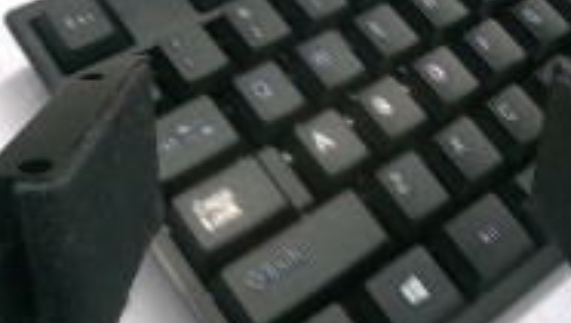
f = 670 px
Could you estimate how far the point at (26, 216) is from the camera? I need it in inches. About 3.0 inches.
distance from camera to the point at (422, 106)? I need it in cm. I'd say 17.1 centimeters.
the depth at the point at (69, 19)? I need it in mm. I'd estimate 163 millimeters.
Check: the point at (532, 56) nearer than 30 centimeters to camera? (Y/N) Y
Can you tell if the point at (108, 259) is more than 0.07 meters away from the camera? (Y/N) Y
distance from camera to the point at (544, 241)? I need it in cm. It's about 15.7 centimeters away.
